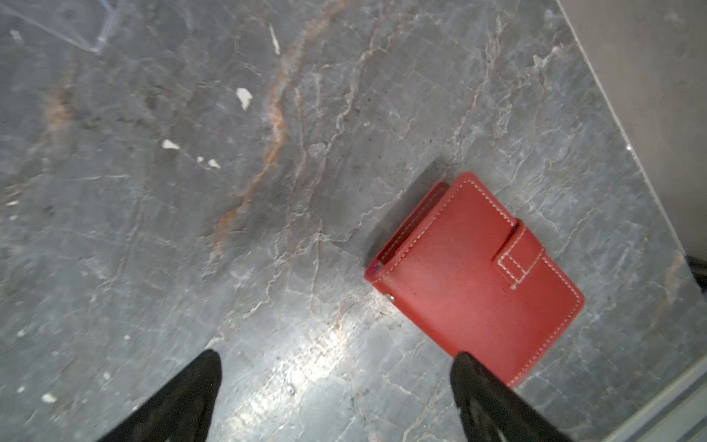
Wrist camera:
In the gripper's forward direction, the gap from the tips to the card holder at (474, 275) measures 2.0 in.
Compared with the fingertips, the card holder at (474, 275) sits off to the side by 3.1 in right.
